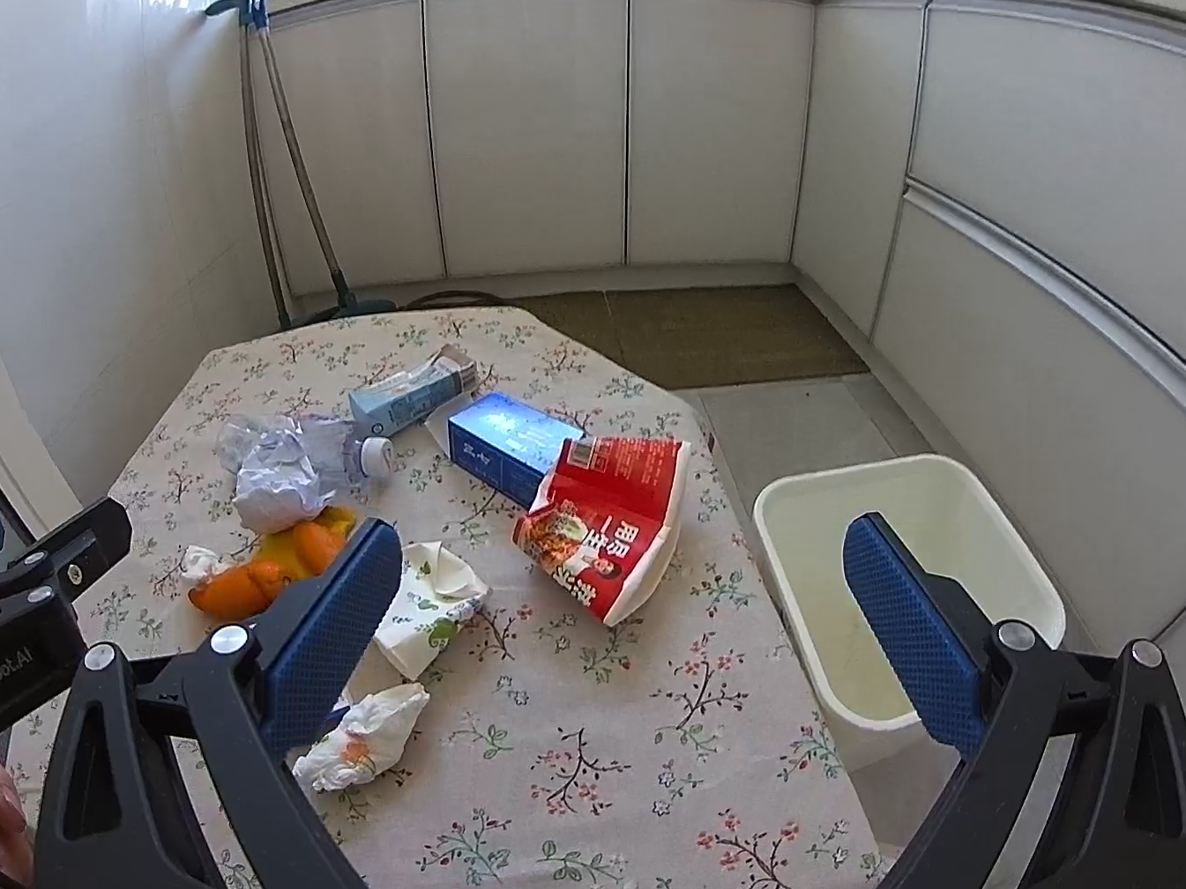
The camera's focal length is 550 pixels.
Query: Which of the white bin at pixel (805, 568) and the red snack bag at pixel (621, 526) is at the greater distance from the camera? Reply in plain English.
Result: I think the white bin.
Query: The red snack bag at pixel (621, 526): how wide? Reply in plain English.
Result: About 10.1 cm.
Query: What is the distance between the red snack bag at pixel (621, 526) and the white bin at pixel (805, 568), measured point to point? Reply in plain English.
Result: Estimated: 22.1 cm.
